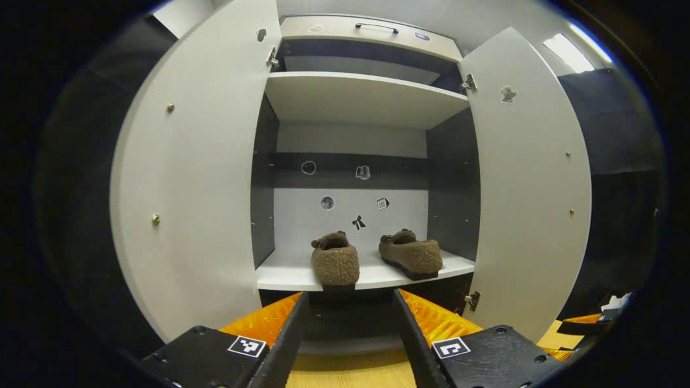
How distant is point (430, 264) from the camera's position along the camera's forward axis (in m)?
0.32

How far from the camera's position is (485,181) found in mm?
382

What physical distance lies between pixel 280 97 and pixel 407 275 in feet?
1.72

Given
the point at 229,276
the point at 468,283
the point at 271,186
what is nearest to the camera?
the point at 229,276

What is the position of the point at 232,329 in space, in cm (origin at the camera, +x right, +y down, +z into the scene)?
(-6.6, 8.5, 8.0)

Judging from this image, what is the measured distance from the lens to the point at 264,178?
48.6 cm

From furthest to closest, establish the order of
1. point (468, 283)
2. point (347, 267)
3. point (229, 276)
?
point (468, 283) → point (347, 267) → point (229, 276)

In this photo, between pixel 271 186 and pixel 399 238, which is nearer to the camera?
pixel 399 238

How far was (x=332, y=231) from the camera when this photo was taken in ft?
2.09

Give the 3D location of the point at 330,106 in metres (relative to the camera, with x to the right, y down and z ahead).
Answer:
(-0.040, -0.256, 0.495)

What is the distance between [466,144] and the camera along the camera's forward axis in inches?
17.70

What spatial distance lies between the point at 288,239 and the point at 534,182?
0.66 m

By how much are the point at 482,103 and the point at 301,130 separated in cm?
51.1

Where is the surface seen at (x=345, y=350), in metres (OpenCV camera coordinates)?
(-0.006, 0.393, 0.336)

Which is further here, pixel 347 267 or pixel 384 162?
pixel 384 162

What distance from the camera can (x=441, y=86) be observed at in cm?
51.8

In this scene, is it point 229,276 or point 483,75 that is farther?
point 483,75

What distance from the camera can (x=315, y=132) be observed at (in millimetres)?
609

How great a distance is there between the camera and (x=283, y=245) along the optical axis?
2.029 ft

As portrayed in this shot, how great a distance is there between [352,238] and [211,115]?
0.56 m

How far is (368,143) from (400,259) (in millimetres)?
415

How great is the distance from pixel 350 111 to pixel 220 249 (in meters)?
0.48

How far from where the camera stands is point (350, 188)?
0.64 m
